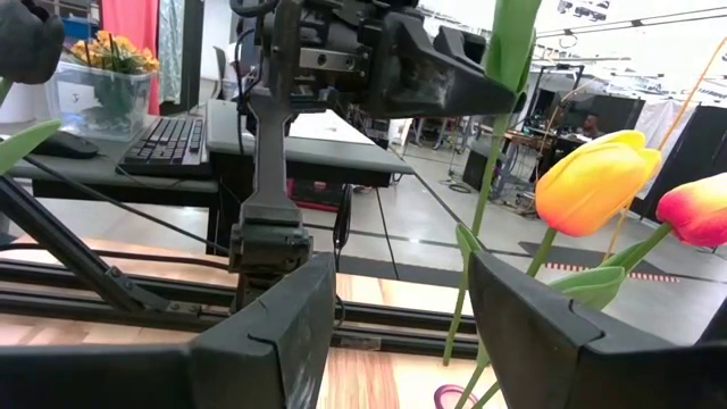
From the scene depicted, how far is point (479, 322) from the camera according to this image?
3.76 inches

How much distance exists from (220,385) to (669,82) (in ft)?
18.815

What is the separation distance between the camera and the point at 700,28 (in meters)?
3.997

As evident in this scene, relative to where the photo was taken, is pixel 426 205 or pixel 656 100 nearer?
pixel 426 205

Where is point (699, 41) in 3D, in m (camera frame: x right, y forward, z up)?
(3.669, 4.038, 1.834)

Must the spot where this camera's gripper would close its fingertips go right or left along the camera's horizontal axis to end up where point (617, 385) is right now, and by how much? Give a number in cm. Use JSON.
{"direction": "right", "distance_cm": 2.4}

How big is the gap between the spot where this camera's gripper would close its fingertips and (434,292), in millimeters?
551

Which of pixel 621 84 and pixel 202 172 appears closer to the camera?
pixel 202 172

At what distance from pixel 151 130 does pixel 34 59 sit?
0.746 m

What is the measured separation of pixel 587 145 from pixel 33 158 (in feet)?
2.758

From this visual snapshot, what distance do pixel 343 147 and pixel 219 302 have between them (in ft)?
1.756

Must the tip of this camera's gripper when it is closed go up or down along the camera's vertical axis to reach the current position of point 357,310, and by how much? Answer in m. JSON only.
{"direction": "down", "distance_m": 0.128}

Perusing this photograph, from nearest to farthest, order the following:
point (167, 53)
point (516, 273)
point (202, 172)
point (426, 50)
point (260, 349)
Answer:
point (260, 349) < point (516, 273) < point (426, 50) < point (202, 172) < point (167, 53)

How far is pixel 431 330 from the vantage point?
0.524 meters

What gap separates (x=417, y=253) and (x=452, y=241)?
53.2cm

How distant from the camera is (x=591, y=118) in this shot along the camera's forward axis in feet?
13.834

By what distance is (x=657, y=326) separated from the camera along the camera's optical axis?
251.1cm

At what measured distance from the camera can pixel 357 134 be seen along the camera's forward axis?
1080 millimetres

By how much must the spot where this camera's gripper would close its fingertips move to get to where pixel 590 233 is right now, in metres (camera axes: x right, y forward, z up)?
(0.082, 0.043, 0.007)

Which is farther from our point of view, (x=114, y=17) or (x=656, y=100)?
(x=656, y=100)

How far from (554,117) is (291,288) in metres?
4.818

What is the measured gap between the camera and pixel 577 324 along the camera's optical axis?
64 mm

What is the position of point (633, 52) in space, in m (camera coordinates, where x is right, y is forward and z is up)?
(3.209, 4.401, 1.865)

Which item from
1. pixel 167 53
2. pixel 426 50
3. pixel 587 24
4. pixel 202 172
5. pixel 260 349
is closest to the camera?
pixel 260 349

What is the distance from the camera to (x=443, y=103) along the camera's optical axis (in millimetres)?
217

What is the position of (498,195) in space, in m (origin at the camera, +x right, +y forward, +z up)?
(1.722, 4.878, 0.140)

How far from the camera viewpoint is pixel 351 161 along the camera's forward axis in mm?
827
